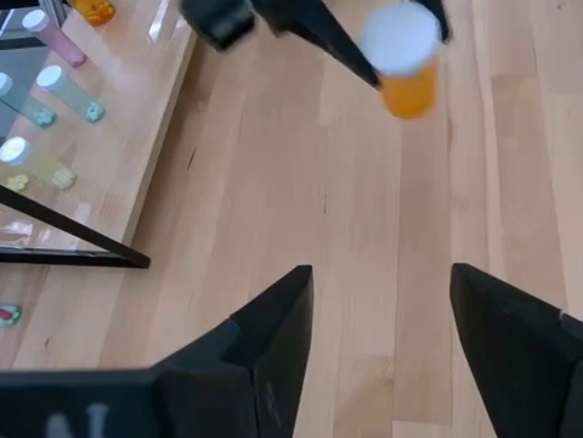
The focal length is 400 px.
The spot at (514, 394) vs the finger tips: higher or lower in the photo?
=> Lower.
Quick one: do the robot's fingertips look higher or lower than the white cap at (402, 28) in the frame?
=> Lower.
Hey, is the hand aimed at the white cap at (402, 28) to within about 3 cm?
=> no
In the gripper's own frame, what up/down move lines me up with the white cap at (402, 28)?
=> Up: 7.8 cm.
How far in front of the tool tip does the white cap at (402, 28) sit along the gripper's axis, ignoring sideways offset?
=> 15.2 cm.
